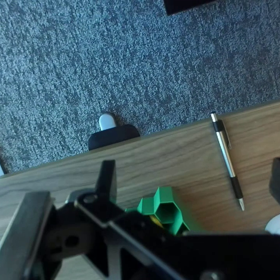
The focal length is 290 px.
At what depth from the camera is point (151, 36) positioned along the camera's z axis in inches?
39.11

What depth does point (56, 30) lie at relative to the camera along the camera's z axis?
1002mm

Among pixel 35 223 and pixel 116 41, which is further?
pixel 116 41

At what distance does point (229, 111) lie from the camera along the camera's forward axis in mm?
1040

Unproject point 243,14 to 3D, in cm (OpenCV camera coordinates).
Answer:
(35.0, -42.3, 96.1)

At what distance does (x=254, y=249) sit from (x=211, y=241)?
0.043ft

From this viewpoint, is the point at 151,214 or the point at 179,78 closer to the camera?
the point at 151,214

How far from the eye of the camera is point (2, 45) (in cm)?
101.9

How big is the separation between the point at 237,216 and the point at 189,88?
735 millimetres

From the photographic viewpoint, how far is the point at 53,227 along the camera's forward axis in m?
0.10

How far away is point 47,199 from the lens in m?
0.11

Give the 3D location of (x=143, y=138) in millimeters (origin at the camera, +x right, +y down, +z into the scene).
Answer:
(4, -2, 340)

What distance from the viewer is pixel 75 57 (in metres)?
1.02

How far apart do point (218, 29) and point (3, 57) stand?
0.76 meters

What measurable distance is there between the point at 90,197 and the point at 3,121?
1091mm

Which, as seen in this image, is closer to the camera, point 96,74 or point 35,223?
point 35,223

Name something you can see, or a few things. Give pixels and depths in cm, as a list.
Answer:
- pen (226, 155): 32.9 cm

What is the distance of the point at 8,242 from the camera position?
9.1cm
